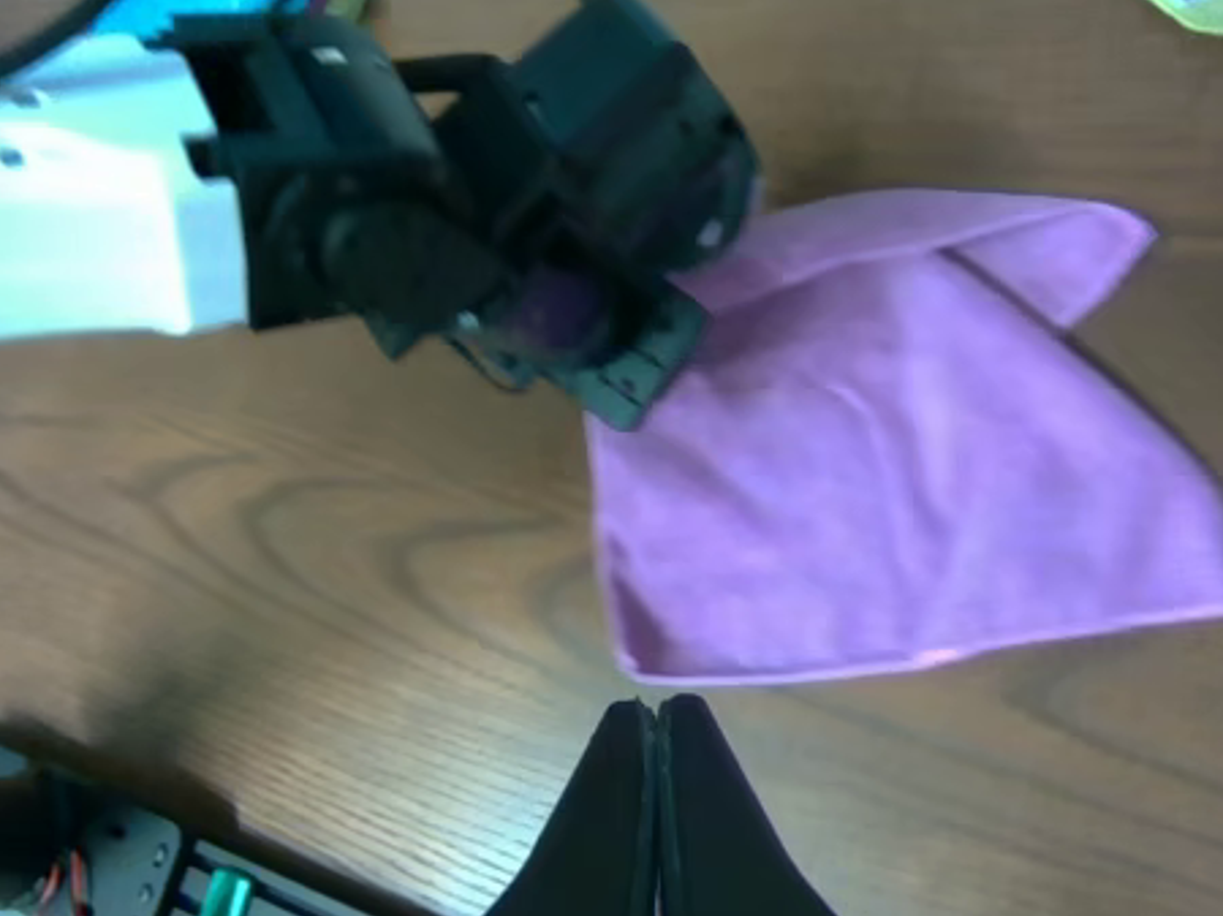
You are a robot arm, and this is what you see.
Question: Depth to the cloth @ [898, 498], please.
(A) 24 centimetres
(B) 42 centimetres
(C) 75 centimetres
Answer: (B) 42 centimetres

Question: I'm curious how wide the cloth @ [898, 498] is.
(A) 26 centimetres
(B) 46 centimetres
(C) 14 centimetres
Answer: (A) 26 centimetres

